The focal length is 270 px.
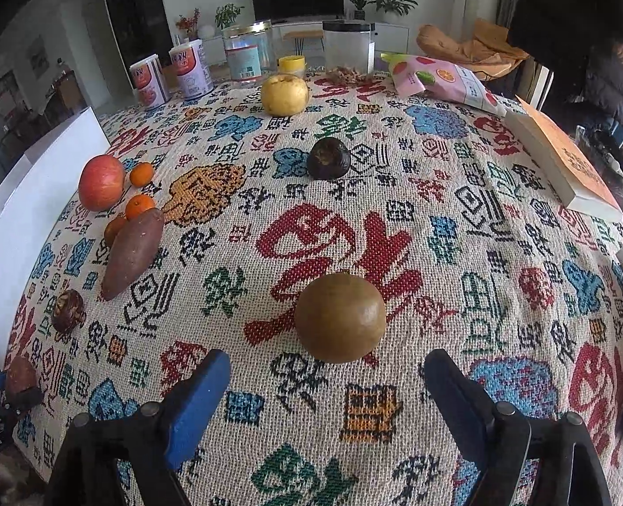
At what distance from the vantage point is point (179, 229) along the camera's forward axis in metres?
0.223

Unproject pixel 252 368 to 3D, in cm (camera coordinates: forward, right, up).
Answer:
(15.0, -3.6, -6.8)

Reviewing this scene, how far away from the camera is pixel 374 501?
9.7 cm

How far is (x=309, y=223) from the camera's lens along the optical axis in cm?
21.2

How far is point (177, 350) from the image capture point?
15.9 cm

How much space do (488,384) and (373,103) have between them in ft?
1.185

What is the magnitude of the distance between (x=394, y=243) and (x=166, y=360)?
182mm

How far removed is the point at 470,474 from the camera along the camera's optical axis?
0.096 m

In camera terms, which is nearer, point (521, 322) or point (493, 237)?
point (521, 322)

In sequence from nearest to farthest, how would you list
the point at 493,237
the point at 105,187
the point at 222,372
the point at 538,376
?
the point at 222,372, the point at 538,376, the point at 493,237, the point at 105,187

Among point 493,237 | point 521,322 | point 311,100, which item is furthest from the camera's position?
point 311,100

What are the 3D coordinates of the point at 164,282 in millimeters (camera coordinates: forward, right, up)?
(191, -116, -21)

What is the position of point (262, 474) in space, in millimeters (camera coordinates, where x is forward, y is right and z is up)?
(112, -29, -121)

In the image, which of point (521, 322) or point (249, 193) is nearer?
point (521, 322)

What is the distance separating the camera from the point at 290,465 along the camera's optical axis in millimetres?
115

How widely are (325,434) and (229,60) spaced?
530 millimetres

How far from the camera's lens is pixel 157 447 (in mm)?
50

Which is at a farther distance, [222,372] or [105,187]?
[105,187]

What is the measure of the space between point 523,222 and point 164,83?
2.104 feet

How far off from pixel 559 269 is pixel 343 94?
36.0cm

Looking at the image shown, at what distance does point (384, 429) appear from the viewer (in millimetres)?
122

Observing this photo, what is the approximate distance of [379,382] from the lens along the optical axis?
0.139m

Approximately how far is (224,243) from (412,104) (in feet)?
1.063
